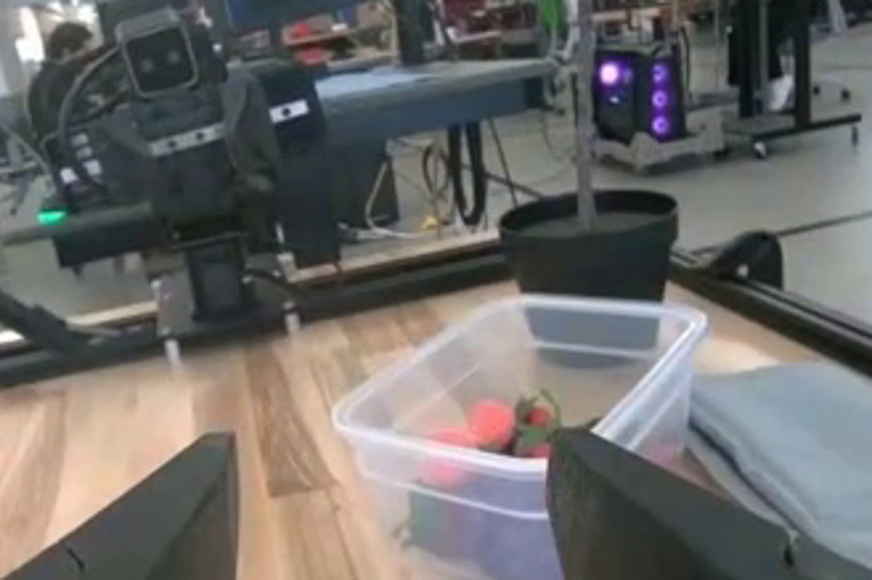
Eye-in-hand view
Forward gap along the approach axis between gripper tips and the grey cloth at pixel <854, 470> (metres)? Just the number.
0.253
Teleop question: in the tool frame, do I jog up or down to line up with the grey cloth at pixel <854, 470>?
down
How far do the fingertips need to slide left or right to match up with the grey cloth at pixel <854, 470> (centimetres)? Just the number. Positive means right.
24.0
